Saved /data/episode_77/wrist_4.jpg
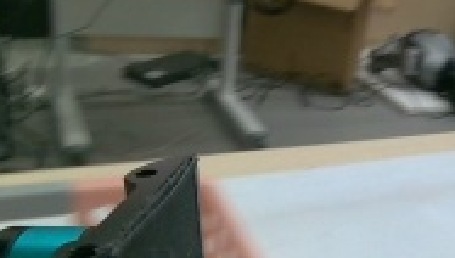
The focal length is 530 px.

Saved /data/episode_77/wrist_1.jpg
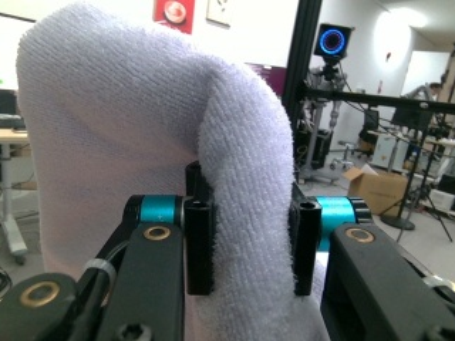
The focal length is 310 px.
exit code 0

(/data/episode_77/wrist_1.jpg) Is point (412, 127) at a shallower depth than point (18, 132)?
no
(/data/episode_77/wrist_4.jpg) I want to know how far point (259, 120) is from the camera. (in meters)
2.11 meters
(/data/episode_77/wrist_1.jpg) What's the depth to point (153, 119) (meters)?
0.09 meters
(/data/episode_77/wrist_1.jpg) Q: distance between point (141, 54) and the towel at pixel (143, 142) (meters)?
0.03 meters
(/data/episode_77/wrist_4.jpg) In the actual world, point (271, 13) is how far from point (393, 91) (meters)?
0.68 meters
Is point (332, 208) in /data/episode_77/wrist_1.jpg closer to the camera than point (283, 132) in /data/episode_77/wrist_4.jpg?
yes
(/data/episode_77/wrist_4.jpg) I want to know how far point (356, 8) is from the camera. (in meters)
2.26 meters
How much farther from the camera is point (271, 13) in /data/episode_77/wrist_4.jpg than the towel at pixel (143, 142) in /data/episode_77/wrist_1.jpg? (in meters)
2.32 meters
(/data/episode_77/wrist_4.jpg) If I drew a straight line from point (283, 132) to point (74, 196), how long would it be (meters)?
1.78 meters
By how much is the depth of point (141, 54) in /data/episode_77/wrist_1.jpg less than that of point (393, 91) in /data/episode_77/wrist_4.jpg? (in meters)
2.40 meters
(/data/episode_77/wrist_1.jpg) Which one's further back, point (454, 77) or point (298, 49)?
point (454, 77)
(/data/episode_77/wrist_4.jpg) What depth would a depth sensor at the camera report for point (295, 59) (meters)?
2.47 meters
